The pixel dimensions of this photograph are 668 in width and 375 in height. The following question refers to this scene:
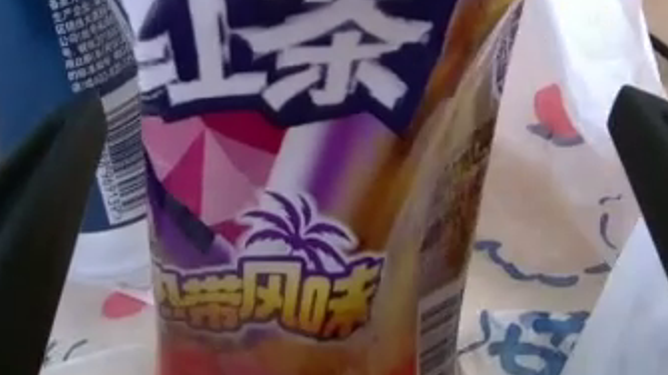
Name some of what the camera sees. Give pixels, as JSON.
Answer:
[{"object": "bottle", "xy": [318, 120]}]

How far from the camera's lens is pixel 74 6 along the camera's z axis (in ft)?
0.436

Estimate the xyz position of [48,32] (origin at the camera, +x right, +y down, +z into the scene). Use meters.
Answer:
(-0.059, -0.032, 0.133)

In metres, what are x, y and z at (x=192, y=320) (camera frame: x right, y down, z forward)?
(-0.021, 0.019, 0.098)

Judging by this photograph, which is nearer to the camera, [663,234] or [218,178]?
[218,178]

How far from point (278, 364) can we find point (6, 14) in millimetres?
89

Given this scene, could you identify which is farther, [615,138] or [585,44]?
[585,44]

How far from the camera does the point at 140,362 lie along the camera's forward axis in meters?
0.178

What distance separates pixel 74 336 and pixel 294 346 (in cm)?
11.1

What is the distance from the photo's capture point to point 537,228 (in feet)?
0.682

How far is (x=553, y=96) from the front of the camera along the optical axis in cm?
20.5

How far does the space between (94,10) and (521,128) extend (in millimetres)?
143

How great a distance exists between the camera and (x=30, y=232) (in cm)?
8.7

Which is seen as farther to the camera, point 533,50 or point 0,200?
point 533,50

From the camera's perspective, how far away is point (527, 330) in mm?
179

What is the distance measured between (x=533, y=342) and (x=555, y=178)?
6.0 centimetres

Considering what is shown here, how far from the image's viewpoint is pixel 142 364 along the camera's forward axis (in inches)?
6.97

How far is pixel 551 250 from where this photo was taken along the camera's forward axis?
20.1cm
